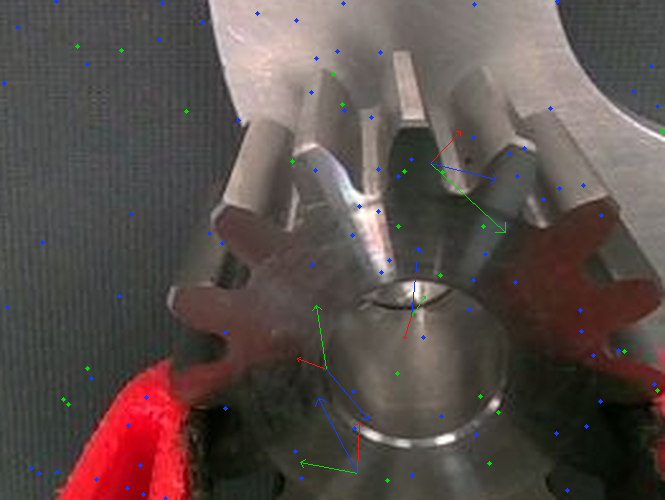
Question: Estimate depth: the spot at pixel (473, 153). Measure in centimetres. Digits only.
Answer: 8.0

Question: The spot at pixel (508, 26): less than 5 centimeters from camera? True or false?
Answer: false

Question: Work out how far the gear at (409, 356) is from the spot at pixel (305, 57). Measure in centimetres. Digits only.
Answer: 4.7

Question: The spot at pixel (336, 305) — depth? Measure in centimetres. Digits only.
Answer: 8.0

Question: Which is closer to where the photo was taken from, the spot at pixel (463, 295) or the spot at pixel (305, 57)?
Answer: spot at pixel (463, 295)

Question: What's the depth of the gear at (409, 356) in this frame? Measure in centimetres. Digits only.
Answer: 8.9

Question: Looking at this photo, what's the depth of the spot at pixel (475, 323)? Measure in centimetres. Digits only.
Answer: 8.6

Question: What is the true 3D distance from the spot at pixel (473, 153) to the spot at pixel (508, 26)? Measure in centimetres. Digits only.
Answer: 4.5

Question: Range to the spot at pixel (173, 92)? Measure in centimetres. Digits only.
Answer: 13.1

